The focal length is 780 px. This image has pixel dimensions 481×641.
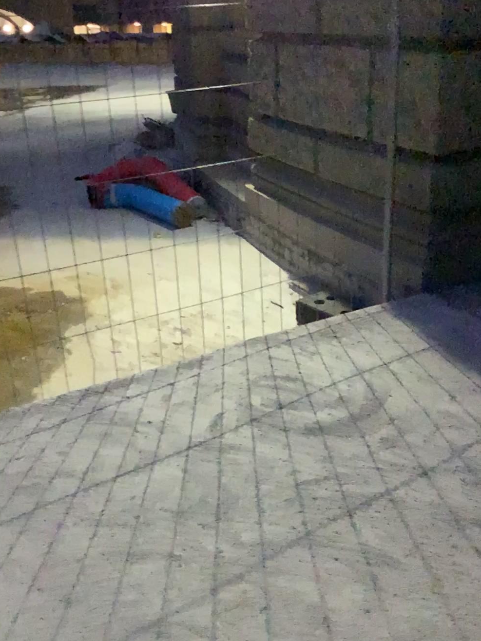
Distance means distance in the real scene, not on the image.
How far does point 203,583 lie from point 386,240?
7.53ft

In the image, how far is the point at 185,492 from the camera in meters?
2.46

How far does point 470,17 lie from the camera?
3.57 m

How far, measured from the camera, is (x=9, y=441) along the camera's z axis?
2.82 metres

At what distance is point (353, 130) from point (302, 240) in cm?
72

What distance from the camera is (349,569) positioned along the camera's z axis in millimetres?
2076

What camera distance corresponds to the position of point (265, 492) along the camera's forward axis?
2429 millimetres

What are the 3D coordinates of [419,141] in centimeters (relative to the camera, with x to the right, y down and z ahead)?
(86, -86, 376)

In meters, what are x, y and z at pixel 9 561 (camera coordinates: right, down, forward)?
(-0.66, 0.69, 2.19)

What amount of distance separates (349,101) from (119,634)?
2.95 m

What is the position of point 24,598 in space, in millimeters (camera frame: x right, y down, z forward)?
(-576, 742, 2048)

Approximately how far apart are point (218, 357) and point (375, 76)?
152 centimetres

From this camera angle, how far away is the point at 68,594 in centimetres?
205

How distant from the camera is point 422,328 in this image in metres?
3.50

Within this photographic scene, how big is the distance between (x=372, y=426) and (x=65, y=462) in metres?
1.08

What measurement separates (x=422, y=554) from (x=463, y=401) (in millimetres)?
894

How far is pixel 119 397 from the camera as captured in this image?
3.06 metres

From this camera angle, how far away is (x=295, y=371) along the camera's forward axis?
10.4ft
